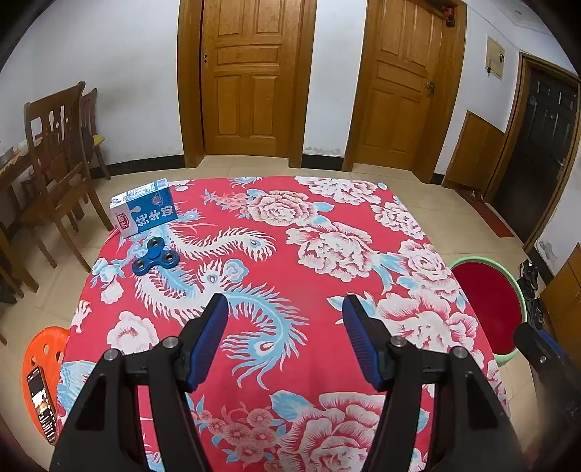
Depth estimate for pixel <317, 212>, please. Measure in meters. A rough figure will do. approx. 0.4 meters
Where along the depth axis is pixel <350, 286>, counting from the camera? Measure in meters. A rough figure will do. approx. 0.3 meters
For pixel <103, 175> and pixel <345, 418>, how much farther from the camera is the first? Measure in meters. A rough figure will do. approx. 1.4 meters
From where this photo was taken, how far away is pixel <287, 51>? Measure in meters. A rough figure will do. approx. 1.3 meters
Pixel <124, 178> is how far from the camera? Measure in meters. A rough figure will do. approx. 1.6 meters
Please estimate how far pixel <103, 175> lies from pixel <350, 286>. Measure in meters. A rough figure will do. approx. 2.5 meters
